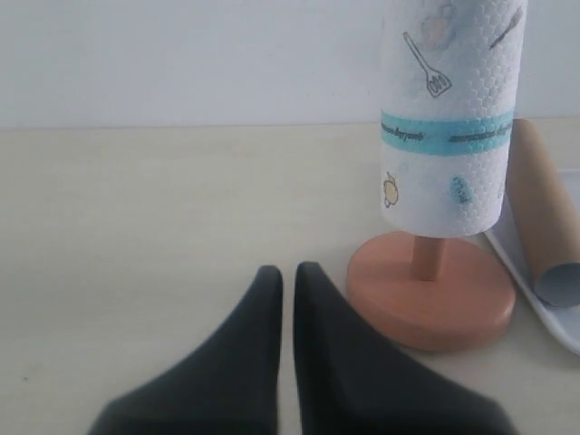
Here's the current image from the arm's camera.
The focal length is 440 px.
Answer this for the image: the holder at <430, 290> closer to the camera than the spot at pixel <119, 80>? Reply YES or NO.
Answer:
YES
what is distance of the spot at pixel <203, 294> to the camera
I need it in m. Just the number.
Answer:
0.38
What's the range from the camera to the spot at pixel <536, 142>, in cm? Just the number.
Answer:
46
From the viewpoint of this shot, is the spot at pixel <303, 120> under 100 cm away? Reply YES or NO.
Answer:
YES
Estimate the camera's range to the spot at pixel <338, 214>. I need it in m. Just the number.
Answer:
0.47
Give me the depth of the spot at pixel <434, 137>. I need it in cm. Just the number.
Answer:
24
